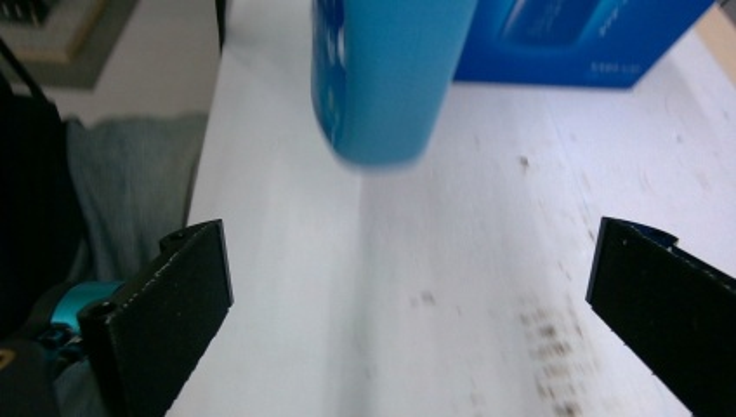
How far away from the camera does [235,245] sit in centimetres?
25.7

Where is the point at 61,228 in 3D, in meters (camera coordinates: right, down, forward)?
(-0.250, 0.017, 0.305)

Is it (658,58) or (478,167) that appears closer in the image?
(478,167)

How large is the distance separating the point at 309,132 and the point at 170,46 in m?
1.485

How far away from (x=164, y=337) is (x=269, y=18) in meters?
0.372

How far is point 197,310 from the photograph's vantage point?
0.082 m

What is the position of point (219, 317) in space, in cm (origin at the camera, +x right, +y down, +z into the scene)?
(-3.6, 2.7, 9.2)

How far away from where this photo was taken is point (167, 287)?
0.071 meters

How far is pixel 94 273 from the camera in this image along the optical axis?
317 mm

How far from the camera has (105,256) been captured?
323 millimetres

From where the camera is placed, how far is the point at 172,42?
1481mm

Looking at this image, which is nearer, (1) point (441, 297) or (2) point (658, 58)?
(1) point (441, 297)

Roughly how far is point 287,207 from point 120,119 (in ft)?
0.800

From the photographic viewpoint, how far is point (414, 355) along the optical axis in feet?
0.758

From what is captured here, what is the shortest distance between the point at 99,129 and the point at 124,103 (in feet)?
3.791

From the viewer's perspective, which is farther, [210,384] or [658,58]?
[658,58]

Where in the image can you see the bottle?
(382,79)

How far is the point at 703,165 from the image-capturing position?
323mm
